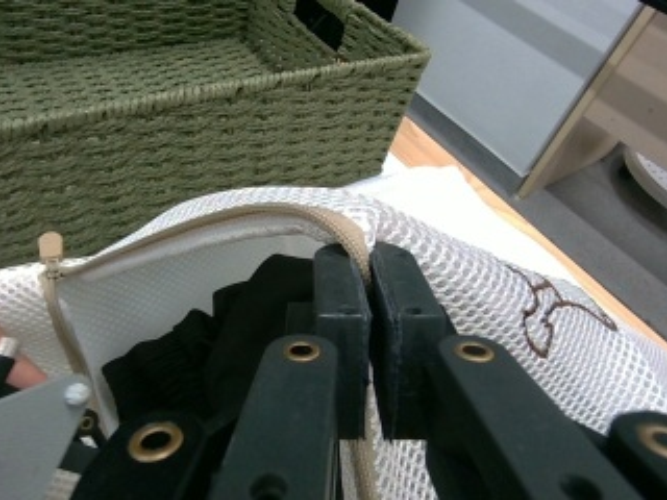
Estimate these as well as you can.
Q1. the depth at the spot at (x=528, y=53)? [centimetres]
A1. 129.2 cm

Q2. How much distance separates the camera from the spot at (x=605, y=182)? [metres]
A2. 1.639 m

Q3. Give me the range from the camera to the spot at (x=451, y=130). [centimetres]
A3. 155.7 cm

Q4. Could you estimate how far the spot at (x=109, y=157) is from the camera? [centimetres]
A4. 23.8 cm

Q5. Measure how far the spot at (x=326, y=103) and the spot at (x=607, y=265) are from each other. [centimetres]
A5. 133.8 cm

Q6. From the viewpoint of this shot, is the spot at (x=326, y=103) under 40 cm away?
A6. Yes

